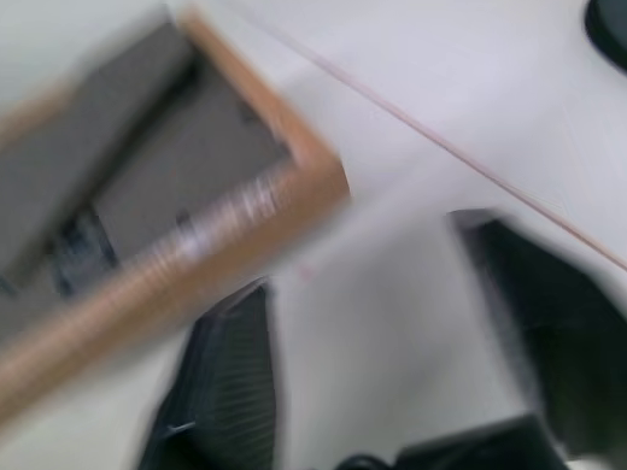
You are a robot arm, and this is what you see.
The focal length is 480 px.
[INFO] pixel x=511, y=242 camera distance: 0.081 metres
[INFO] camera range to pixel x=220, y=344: 0.079 metres
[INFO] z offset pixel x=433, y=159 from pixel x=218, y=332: 0.180 metres
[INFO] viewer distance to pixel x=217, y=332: 0.081 metres
